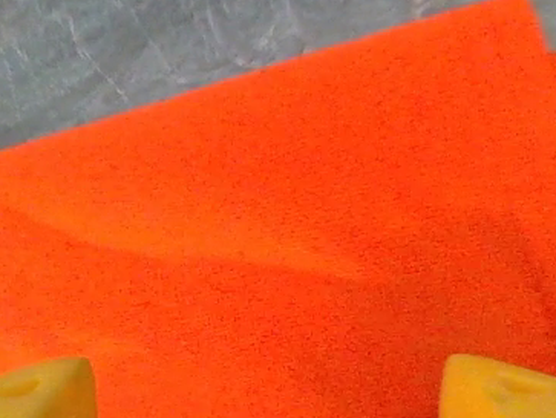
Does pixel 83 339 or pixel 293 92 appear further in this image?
pixel 83 339

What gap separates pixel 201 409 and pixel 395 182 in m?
0.074

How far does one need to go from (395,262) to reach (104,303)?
0.079 meters

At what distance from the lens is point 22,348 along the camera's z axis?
173 millimetres

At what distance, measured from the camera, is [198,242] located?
154mm

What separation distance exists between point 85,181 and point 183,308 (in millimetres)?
43

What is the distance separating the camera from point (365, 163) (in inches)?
5.49

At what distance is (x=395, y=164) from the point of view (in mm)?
138

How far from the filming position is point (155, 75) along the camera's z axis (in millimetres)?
169

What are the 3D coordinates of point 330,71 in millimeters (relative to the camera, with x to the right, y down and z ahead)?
(12, -33, 139)

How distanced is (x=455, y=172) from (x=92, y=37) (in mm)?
111

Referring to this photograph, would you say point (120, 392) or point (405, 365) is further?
point (120, 392)

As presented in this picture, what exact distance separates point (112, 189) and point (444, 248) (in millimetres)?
85

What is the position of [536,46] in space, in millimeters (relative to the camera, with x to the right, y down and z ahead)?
(56, -35, 126)

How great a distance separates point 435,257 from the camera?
5.49 inches

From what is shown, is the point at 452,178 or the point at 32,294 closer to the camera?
the point at 452,178

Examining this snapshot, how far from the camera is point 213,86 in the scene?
15.1 centimetres

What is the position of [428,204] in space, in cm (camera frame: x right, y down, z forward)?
(3.4, -0.1, 13.7)

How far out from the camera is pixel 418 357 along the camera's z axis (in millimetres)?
137

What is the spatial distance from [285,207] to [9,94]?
0.101 metres

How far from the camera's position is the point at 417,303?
0.136 m
